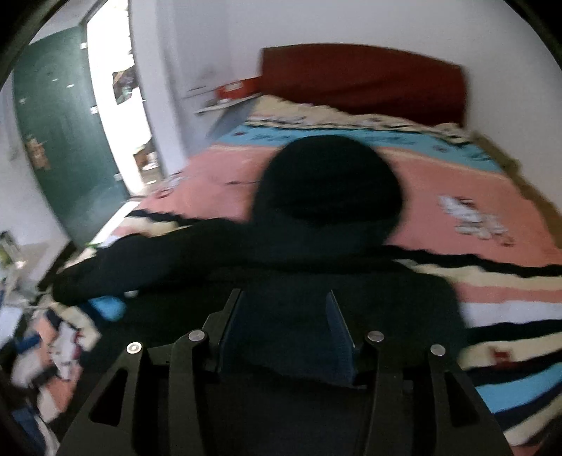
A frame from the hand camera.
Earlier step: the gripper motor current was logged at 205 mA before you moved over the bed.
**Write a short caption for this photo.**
Dark garment laid out on a bed

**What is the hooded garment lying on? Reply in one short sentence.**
It is lying on a bed with a patterned cover.

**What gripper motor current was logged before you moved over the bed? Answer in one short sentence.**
The logged gripper motor current was 205 mA.

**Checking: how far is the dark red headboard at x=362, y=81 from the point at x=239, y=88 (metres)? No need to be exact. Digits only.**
0.81

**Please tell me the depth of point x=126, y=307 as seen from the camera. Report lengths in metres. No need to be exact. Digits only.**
0.29

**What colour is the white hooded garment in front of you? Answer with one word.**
Black

